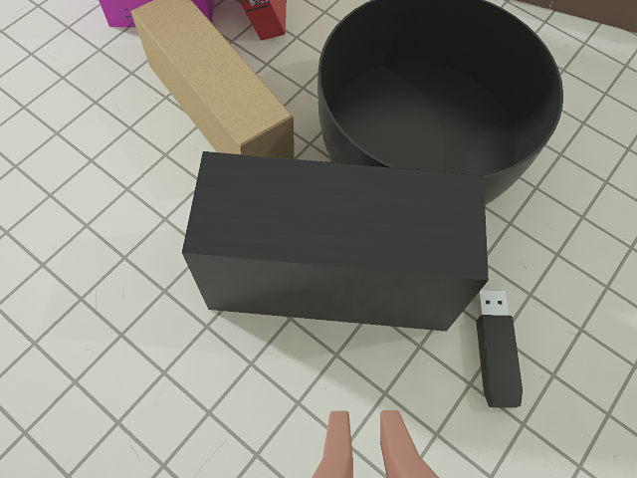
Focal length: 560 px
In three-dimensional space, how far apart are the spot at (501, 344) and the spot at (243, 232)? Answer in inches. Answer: 5
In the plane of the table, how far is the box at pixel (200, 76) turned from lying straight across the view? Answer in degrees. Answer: 54
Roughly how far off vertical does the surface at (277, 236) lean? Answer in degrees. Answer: 90
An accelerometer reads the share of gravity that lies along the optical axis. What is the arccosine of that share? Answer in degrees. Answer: 26
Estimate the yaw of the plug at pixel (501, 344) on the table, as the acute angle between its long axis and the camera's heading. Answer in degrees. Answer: 2
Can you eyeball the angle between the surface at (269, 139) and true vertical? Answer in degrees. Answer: 0
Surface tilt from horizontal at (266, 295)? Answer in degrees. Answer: 90
